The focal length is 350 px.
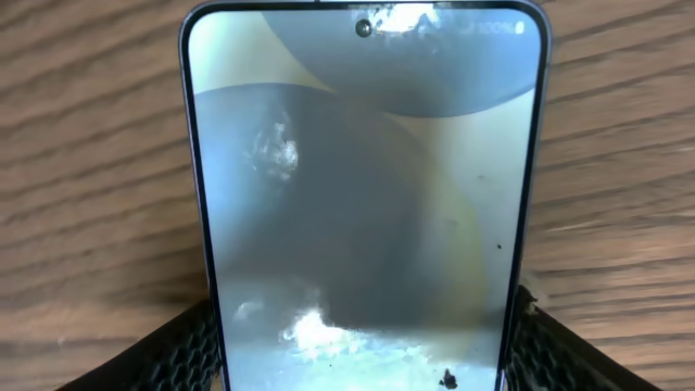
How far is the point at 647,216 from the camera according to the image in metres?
0.09

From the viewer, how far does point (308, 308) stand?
8.4cm

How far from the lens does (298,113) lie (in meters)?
0.07

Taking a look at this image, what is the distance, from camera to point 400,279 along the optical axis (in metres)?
0.08

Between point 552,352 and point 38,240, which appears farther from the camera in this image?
point 38,240

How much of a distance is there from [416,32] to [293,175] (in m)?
0.04

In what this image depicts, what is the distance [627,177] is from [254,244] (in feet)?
0.30

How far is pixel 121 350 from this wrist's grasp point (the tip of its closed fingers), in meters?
0.07

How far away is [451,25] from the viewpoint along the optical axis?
0.216 ft

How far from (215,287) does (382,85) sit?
6.0 centimetres

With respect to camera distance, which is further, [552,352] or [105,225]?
[105,225]

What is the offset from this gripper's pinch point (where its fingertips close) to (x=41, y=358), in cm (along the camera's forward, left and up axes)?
(1.1, 9.2, -1.6)

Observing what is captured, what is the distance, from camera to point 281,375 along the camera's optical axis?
0.300 ft

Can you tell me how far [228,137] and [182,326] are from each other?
1.65 inches

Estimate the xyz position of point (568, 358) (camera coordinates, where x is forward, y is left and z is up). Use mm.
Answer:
(65, -41, -30)

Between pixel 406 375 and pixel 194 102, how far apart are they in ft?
0.27

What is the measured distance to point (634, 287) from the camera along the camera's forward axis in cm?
9.3

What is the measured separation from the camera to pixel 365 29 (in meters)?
0.07

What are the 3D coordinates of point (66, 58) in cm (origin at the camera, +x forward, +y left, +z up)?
(8.3, 6.7, 3.3)

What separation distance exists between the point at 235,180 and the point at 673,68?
0.10m

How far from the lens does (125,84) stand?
0.275 feet

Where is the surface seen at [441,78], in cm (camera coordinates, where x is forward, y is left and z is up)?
(6.8, -1.8, 2.3)

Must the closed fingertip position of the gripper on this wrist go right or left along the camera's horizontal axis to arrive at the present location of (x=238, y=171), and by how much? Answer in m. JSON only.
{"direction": "left", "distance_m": 0.023}

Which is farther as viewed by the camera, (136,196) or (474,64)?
(136,196)
